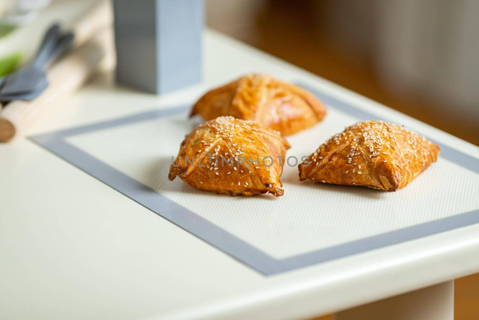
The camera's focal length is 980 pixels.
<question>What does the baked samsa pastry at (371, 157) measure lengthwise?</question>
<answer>12.0 cm</answer>
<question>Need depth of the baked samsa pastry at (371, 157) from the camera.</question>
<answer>81.9 cm</answer>
